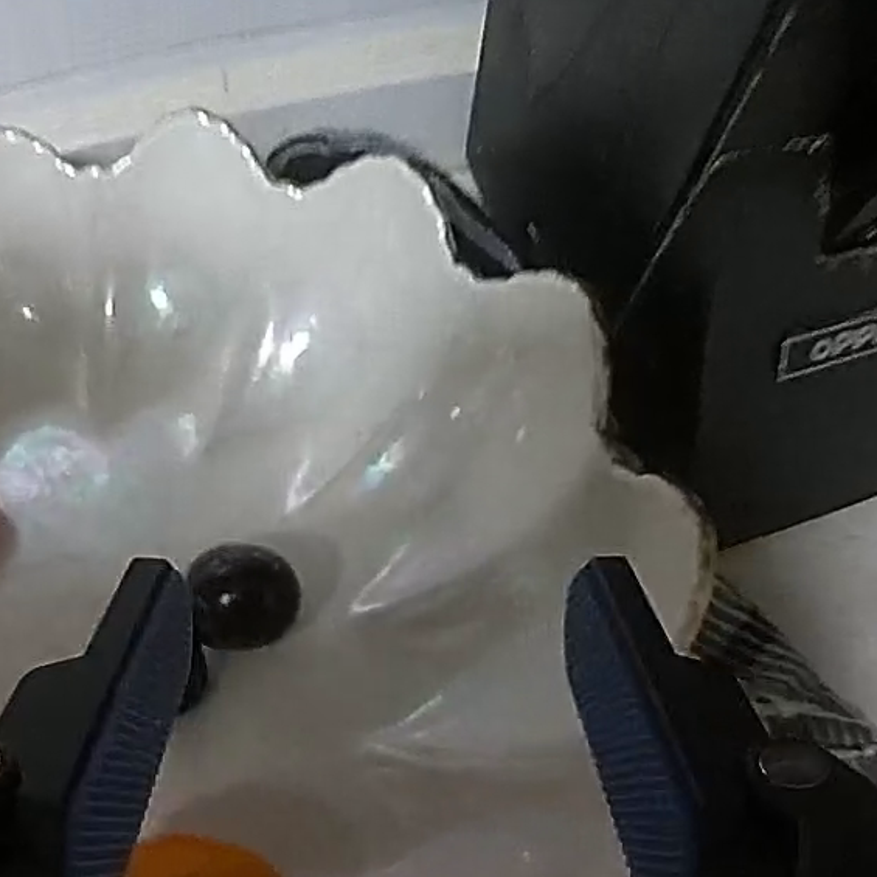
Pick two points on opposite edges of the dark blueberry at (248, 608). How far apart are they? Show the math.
Real span ~ 2.4 cm
Edge pixels: (238, 544), (255, 650)
Span in the image = sqrt((255 - 238)**2 + (650 - 544)**2) = 107 px
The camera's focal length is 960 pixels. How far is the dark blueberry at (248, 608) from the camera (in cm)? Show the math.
Depth = focal length * real span / span in the image = 960 * 2.4 / 107 = 21.5 cm
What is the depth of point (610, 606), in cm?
10.0
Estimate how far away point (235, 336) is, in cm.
25.9
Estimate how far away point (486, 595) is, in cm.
20.2
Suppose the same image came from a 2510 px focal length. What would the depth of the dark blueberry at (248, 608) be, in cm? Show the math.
Depth = focal length * real span / span in the image = 2510 * 2.4 / 107 = 56.3 cm
